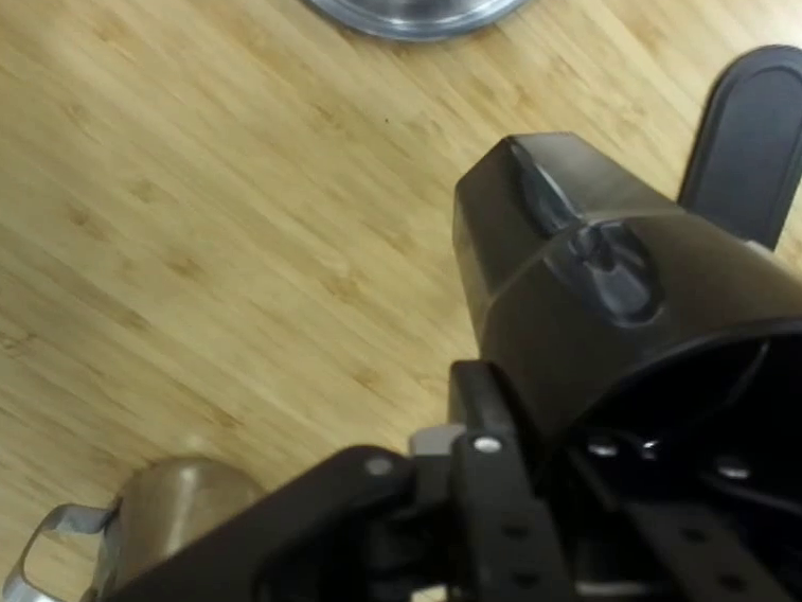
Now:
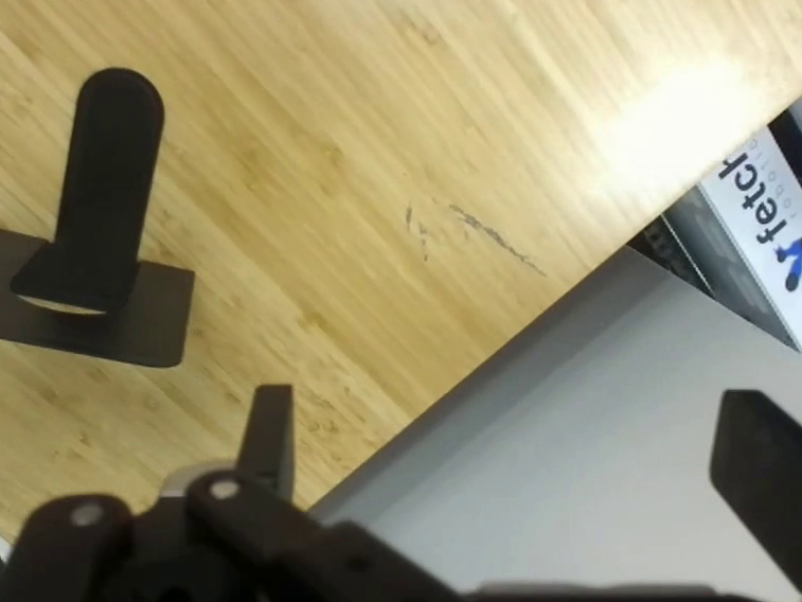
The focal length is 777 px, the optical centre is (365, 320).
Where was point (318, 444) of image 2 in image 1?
out of view
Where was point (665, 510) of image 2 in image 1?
out of view
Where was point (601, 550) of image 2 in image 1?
out of view
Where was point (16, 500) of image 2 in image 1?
out of view
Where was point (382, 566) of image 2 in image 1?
on the gripper
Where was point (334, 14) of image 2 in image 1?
out of view
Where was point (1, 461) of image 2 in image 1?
hidden
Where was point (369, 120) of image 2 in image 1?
out of view
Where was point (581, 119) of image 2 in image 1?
out of view
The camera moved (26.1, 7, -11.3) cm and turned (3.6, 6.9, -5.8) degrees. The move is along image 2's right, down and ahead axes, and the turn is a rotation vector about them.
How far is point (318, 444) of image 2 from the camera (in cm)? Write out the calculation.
Same point in image 1: out of view, so can't triangulate
Estimated depth ≈ 53.1 cm
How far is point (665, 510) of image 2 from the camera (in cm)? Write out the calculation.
Same point in image 1: out of view, so can't triangulate
Estimated depth ≈ 46.6 cm
